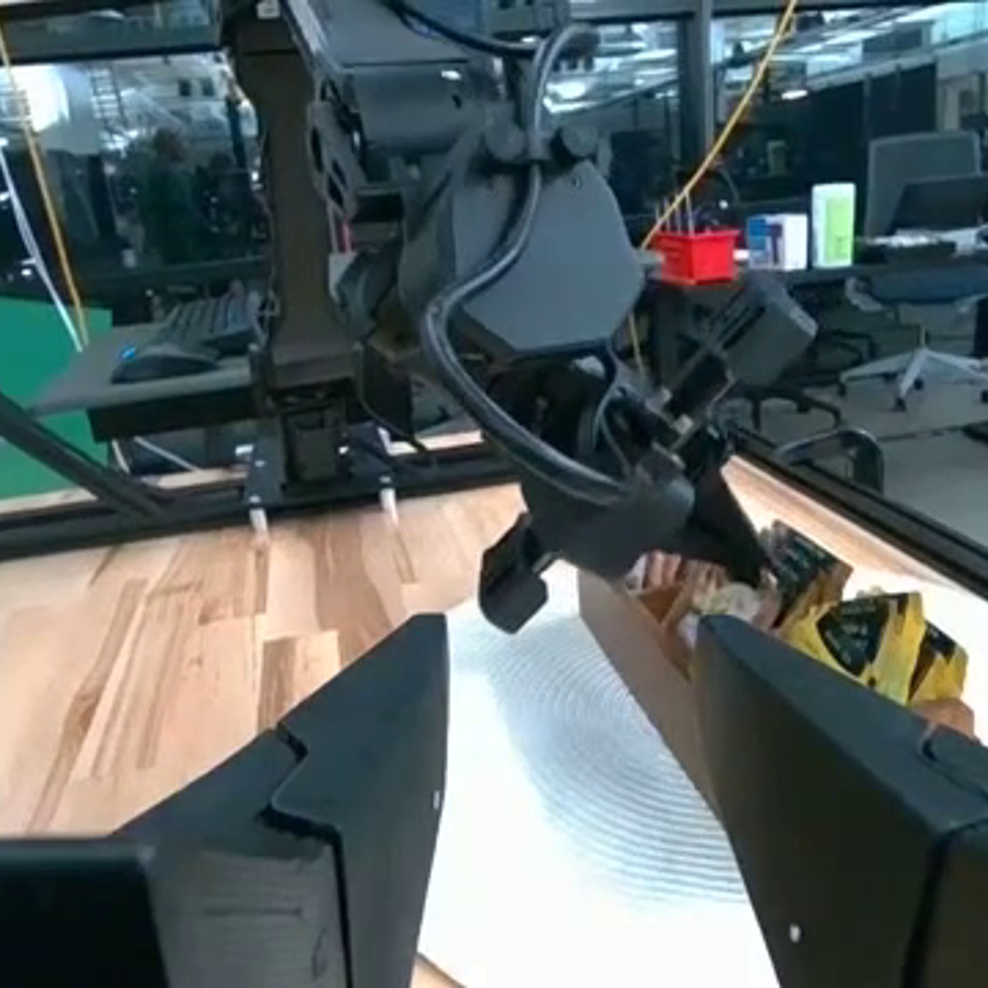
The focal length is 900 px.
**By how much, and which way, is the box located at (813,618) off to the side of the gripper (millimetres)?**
Right 115 millimeters

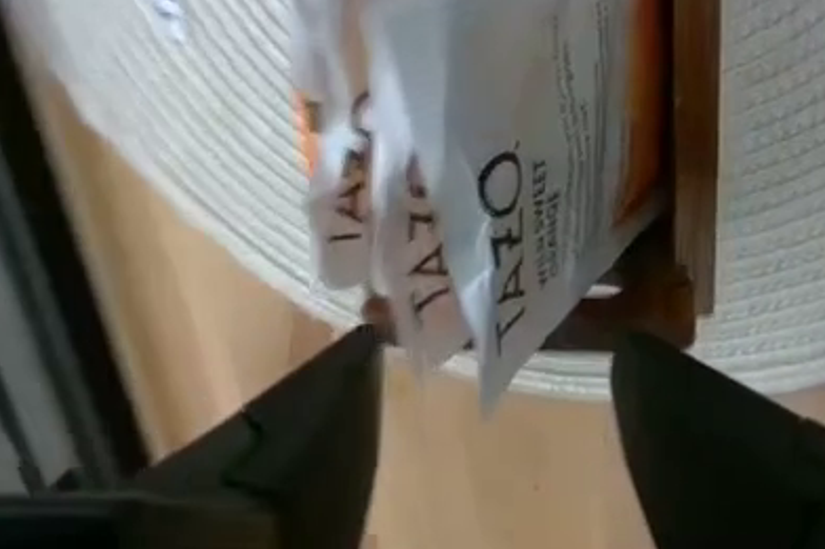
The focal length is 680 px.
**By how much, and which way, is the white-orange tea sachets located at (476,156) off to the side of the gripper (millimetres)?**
Left 6 millimeters

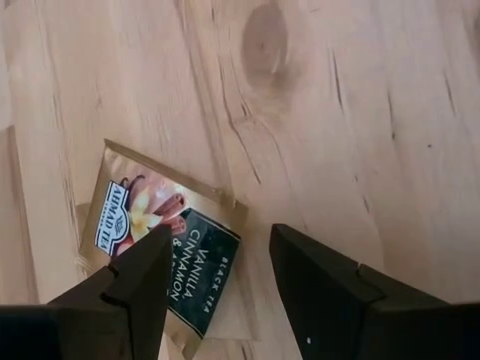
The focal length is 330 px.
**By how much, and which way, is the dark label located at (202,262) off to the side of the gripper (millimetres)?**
Left 8 millimeters

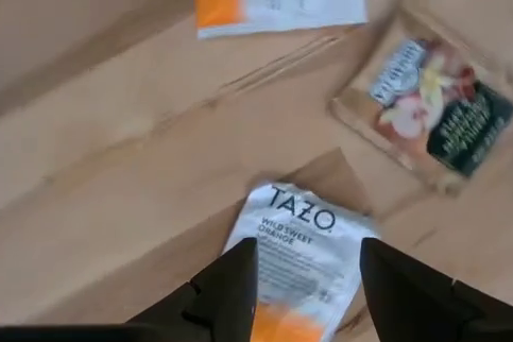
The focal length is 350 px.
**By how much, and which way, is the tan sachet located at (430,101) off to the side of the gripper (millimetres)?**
Right 62 millimeters

